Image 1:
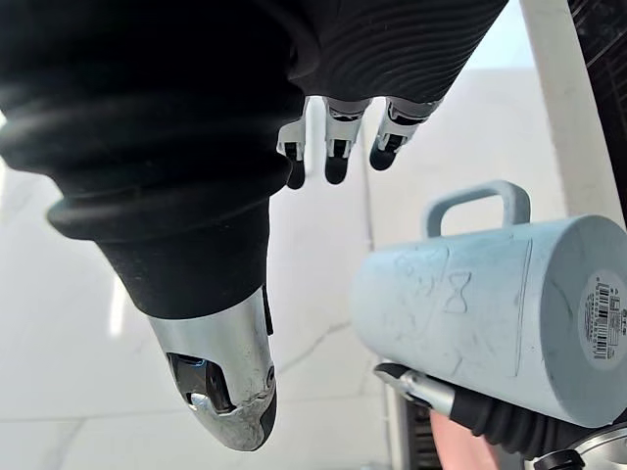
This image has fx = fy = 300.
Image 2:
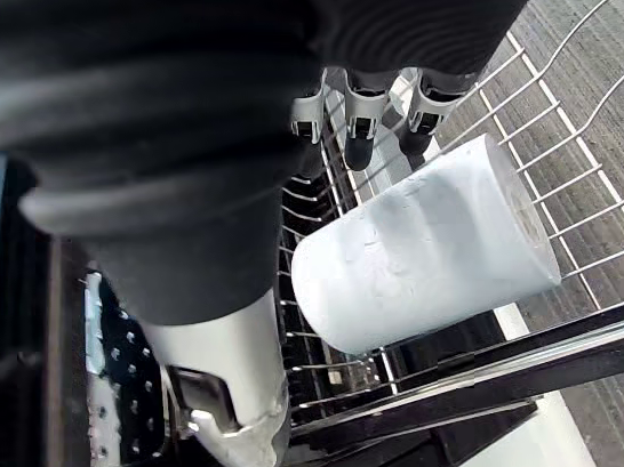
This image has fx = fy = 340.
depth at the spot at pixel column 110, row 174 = 5.2 cm.
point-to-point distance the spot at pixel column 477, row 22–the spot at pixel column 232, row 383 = 8.8 cm.
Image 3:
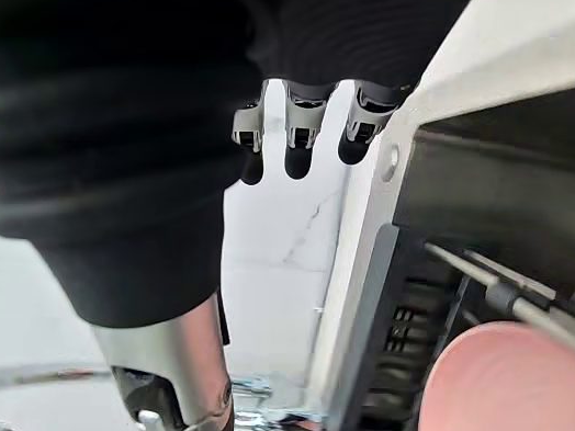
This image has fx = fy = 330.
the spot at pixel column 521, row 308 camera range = 12.9 cm.
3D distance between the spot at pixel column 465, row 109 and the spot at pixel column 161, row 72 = 18.8 cm.
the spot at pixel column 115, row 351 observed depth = 6.5 cm.
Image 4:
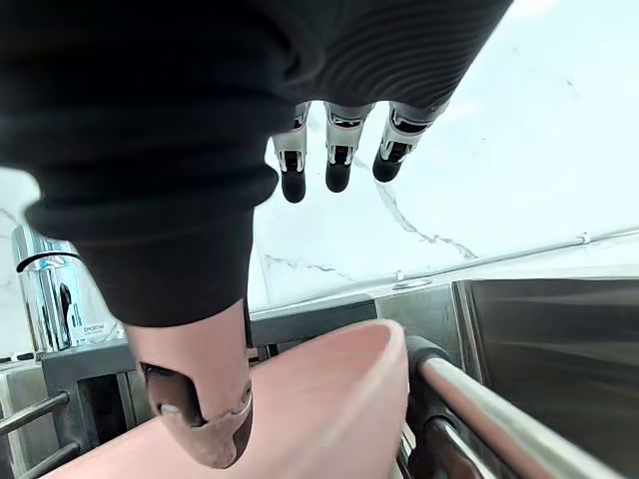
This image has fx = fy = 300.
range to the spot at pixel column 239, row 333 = 6.9 cm.
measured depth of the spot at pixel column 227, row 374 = 6.9 cm.
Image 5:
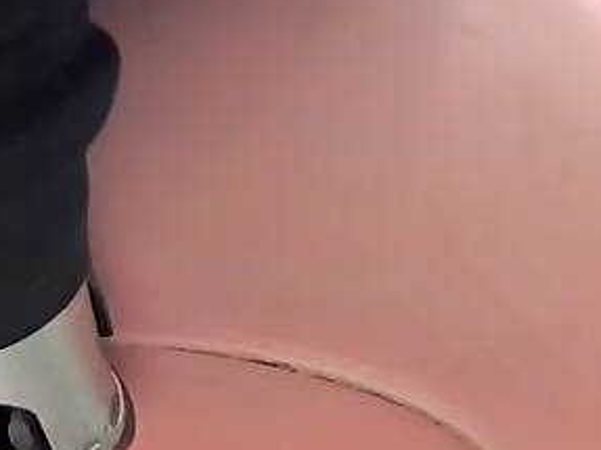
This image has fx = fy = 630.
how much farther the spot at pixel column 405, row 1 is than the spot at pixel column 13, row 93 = 3.1 cm.
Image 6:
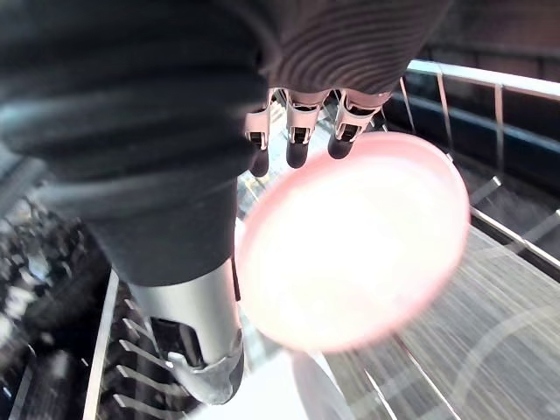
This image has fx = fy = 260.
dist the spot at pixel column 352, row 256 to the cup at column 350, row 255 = 0.2 cm.
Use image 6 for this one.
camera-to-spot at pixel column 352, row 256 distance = 23.3 cm.
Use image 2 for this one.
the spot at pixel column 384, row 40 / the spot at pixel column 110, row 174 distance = 5.7 cm.
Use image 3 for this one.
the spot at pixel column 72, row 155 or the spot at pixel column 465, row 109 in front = The spot at pixel column 72, row 155.
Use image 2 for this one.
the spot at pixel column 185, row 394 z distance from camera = 7.3 cm.
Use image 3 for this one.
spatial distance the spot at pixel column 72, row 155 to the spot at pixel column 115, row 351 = 4.2 cm.
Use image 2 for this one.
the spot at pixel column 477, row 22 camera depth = 6.6 cm.
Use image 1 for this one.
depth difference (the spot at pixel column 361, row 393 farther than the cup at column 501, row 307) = 56.9 cm.
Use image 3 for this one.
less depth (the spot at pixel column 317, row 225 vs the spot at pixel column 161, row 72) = The spot at pixel column 161, row 72.
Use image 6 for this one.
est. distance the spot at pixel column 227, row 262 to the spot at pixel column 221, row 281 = 0.5 cm.
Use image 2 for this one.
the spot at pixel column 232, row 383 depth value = 7.3 cm.
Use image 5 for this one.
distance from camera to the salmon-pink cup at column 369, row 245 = 9.4 cm.
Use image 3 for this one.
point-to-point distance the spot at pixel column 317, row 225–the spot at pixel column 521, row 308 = 33.2 cm.
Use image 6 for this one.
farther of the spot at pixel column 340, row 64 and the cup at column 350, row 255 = The cup at column 350, row 255.
